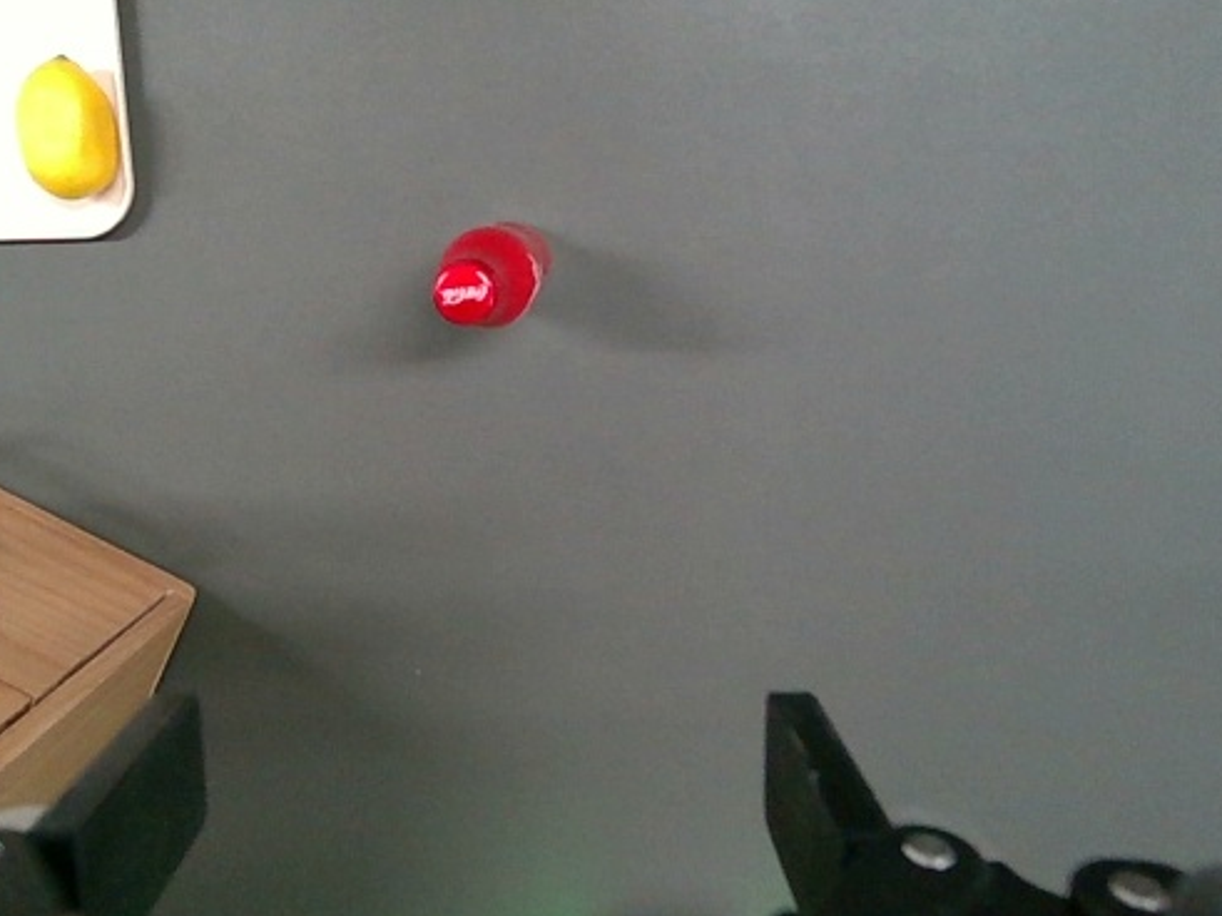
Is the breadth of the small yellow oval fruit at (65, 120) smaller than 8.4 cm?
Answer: yes
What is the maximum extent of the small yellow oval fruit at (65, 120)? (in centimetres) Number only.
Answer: 8.0
